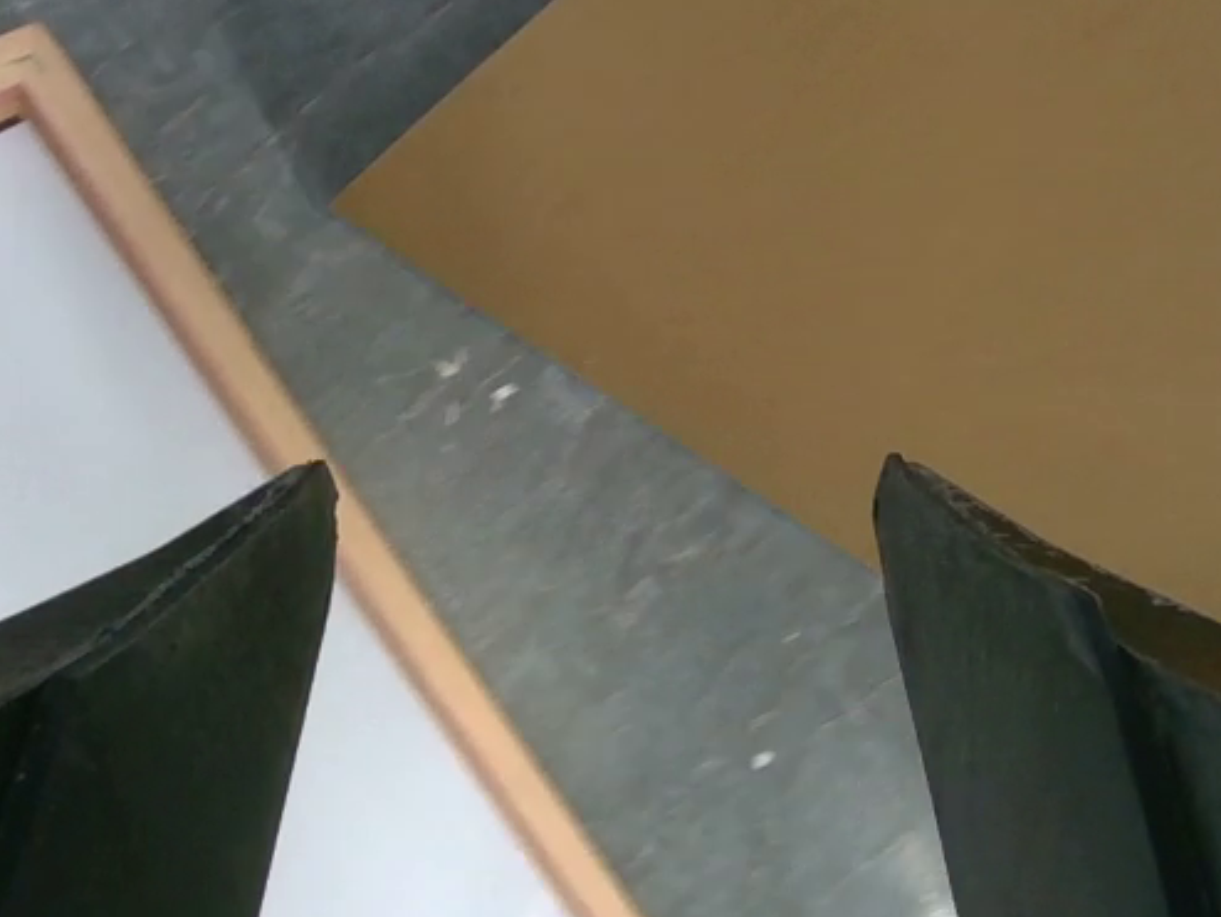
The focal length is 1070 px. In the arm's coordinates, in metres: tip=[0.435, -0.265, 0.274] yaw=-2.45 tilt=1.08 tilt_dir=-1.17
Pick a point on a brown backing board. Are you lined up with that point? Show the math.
Brown backing board: at (984, 166)
Spot straight below the gripper: (259, 485)
Offset right in the picture ≈ 0.130 m
Offset up in the picture ≈ 0.077 m
Picture right, in the arm's axes = (cos(yaw), sin(yaw)) = (cos(-2.45), sin(-2.45)) = (-0.770, -0.638)
Picture up, in the arm's axes = (-sin(yaw), cos(yaw)) = (0.638, -0.770)
Move = offset right × picture right + offset up × picture up = 0.130 × (-0.770, -0.638) + 0.077 × (0.638, -0.770) = (-0.051, -0.142) m
Goal = tip + move = (0.435, -0.265) + (-0.051, -0.142) = (0.384, -0.407) m
Distance to move = √((-0.051)² + (-0.142)²) = 0.151 m
Lined up (within 0.02 m)? 0.151 ≥ 0.02, so no
